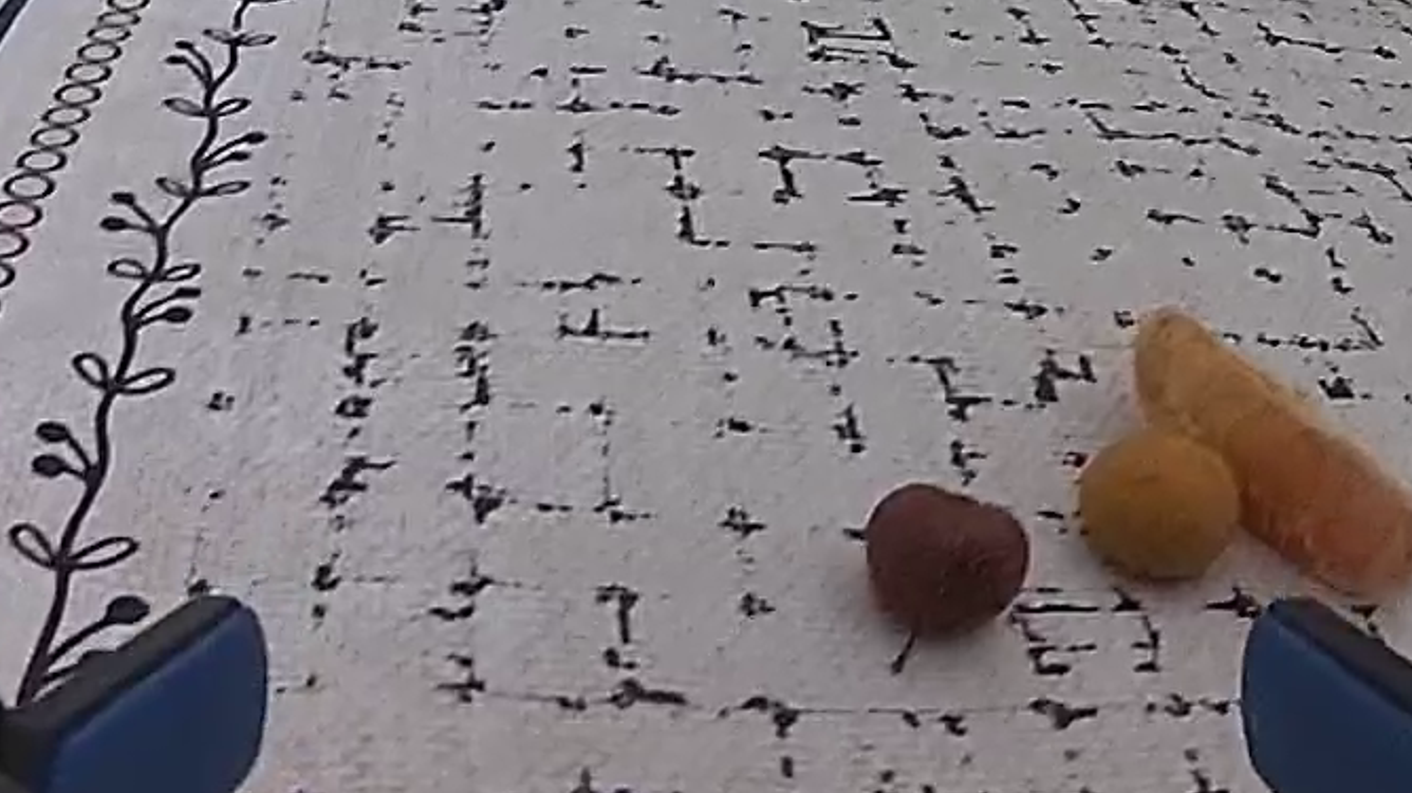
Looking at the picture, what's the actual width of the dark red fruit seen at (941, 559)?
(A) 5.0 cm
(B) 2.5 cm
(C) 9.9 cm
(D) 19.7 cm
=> (B) 2.5 cm
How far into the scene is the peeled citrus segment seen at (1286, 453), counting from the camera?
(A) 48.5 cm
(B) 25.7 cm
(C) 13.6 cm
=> (B) 25.7 cm
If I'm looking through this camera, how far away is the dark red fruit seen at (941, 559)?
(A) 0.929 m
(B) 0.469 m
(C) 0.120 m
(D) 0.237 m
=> (D) 0.237 m
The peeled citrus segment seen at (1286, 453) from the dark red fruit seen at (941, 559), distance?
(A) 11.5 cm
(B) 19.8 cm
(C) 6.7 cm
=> (C) 6.7 cm
